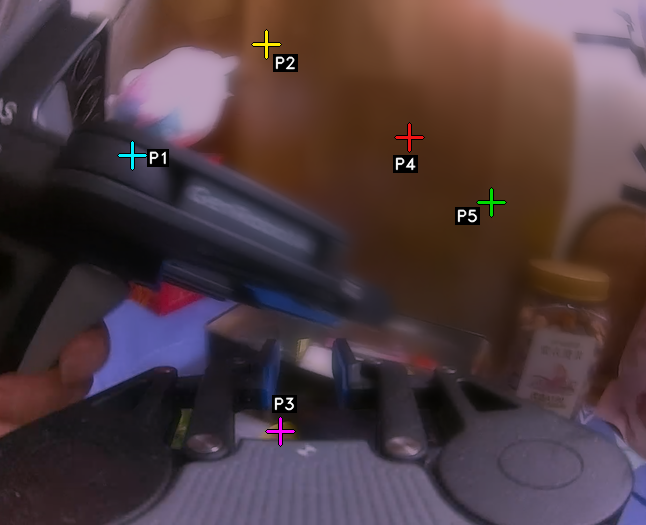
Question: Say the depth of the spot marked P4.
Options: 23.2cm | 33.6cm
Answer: 33.6cm

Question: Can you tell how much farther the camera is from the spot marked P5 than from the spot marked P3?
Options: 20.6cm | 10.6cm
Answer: 10.6cm

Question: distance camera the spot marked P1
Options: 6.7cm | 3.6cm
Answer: 6.7cm

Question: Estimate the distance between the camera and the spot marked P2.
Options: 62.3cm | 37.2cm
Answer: 37.2cm

